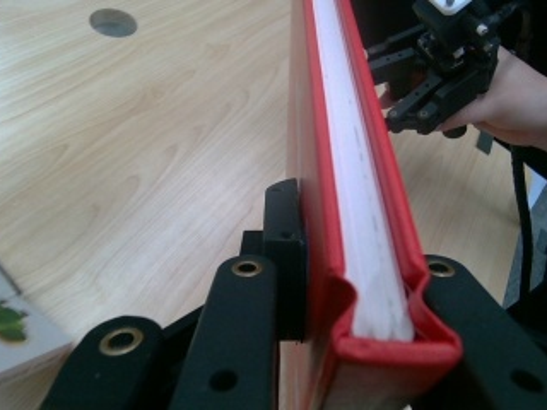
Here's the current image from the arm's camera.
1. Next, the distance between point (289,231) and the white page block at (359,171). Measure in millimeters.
21 mm.
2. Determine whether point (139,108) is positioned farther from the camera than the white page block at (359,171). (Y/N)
Y.
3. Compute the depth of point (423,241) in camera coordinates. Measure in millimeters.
385 mm.
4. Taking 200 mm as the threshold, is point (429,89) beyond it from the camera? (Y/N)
Y.
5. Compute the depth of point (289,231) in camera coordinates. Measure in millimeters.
86 mm.
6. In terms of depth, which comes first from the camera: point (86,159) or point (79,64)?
Point (86,159).
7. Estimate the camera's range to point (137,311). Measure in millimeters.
272 mm.
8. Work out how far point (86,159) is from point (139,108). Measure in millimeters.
78 mm.
